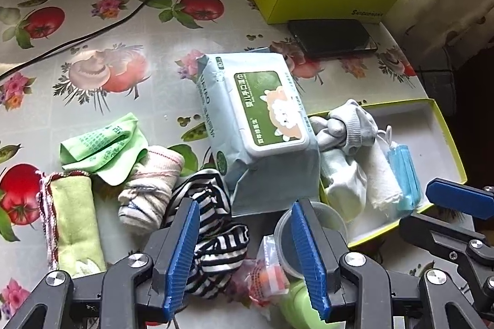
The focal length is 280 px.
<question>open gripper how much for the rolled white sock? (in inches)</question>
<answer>1.7</answer>
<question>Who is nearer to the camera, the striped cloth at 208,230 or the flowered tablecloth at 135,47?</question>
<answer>striped cloth</answer>
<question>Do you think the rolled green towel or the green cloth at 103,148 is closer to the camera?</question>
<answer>rolled green towel</answer>
